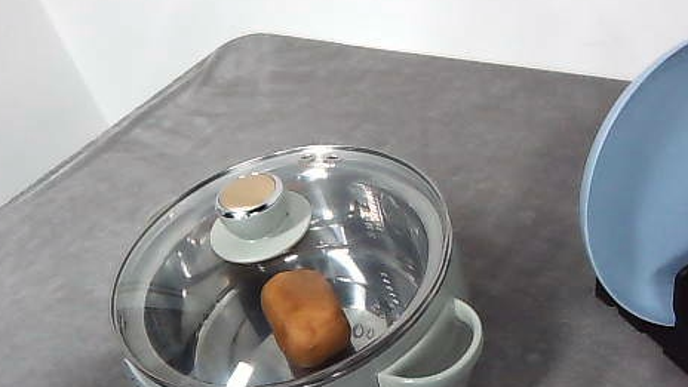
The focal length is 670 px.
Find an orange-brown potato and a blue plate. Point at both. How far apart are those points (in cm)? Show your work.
Orange-brown potato: at (301, 304), depth ≈ 47.1 cm
Blue plate: at (669, 193), depth ≈ 45.9 cm
Gap in the image plane ≈ 26.1 cm
Depth gap = 47.1 - 45.9 = 1.2 cm
Total distance = √(gap in the image plane² + depth gap²) = √(26.1² + 1.2²) = 26.1 cm
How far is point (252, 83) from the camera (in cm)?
94.6
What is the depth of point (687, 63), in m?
0.411
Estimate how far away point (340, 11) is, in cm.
92.7
